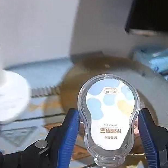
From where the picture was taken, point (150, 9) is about 12.9 inches away.
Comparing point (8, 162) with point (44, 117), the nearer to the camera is point (8, 162).
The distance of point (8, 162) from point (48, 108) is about 11.8 inches.
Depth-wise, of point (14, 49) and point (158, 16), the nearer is point (158, 16).
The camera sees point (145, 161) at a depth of 11.5 inches.
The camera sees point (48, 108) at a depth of 14.5 inches.
